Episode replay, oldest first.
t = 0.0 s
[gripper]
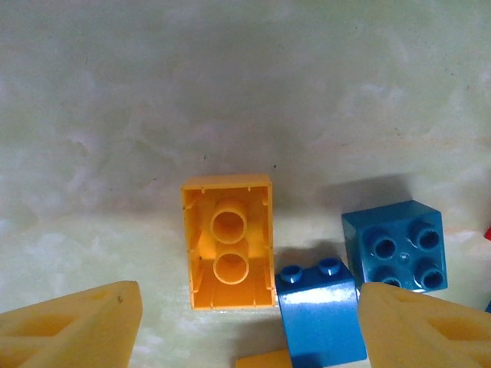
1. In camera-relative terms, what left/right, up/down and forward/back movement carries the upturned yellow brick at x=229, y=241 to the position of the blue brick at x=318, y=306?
3.5 centimetres to the right / 2.8 centimetres down / 1.1 centimetres forward.
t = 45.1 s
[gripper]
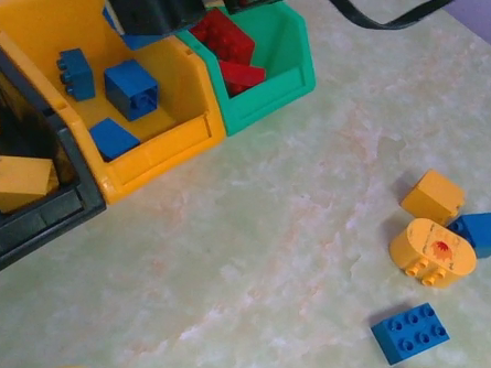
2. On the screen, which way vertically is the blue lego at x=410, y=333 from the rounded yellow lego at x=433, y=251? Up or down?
Down.
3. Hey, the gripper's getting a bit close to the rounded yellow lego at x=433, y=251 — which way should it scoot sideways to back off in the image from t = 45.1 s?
Left.
